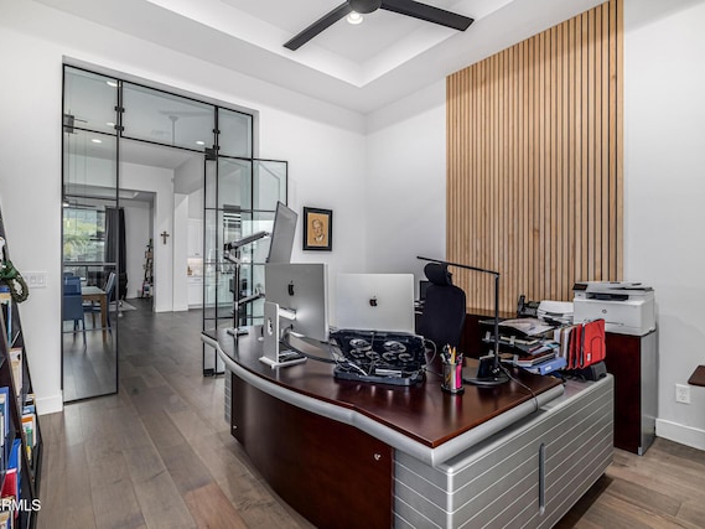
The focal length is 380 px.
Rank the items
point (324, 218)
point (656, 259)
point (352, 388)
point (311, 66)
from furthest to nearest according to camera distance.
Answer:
1. point (324, 218)
2. point (311, 66)
3. point (656, 259)
4. point (352, 388)

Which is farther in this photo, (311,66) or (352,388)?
(311,66)

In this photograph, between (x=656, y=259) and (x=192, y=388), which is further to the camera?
(x=192, y=388)

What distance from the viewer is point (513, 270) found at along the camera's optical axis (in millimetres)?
3997

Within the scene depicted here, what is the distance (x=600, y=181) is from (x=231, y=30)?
12.3 ft

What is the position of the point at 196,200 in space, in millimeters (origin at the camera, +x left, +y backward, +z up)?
(3878, -9443, 1600)

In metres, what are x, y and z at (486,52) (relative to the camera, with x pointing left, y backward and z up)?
(-1.45, -4.16, 2.30)

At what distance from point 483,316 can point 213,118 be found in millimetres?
3774

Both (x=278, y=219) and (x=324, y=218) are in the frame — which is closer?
(x=278, y=219)

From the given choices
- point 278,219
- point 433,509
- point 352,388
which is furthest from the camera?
point 278,219

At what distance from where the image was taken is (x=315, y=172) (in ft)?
17.5

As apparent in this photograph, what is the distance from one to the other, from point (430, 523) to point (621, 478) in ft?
6.03

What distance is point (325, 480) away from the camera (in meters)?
1.77

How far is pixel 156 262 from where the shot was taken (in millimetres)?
9054

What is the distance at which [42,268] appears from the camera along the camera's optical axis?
10.8 ft

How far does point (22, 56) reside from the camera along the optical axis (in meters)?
3.20

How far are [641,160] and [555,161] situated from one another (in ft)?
2.28

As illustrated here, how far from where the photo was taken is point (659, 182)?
301 cm

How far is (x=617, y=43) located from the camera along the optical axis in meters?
3.23

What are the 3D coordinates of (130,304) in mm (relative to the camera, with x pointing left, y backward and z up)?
(5784, -9904, -1032)

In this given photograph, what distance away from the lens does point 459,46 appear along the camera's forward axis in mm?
4049

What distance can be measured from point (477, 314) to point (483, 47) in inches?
111

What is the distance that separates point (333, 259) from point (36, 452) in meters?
3.82
